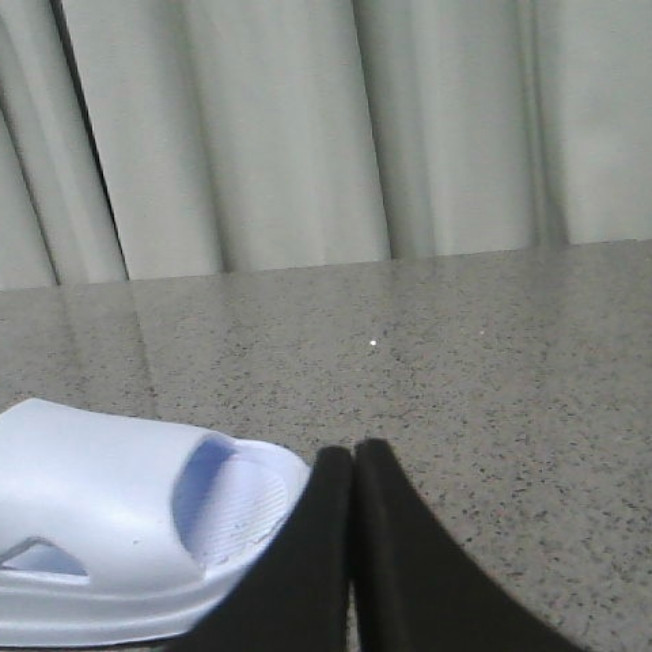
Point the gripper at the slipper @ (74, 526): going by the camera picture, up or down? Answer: down
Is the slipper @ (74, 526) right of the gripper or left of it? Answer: left
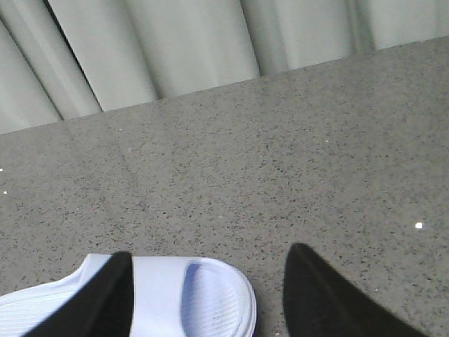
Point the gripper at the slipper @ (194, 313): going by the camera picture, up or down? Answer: down
